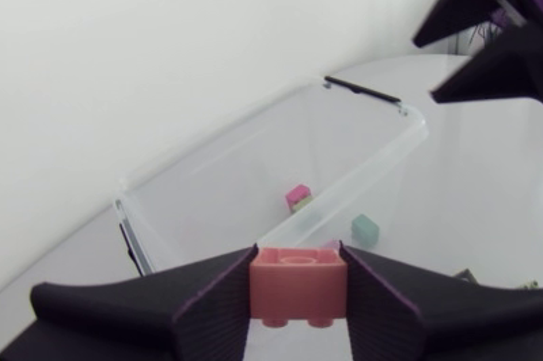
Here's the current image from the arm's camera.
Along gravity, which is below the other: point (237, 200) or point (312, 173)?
point (312, 173)
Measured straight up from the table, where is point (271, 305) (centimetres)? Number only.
24.4
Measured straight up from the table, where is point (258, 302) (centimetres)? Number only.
24.6
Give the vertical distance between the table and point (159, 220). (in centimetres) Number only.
11.1
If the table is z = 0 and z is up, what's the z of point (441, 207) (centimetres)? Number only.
0.0
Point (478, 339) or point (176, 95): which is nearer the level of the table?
point (176, 95)
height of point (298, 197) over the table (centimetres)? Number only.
3.3
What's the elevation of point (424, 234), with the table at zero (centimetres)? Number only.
0.0
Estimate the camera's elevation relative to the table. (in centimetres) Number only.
33.3
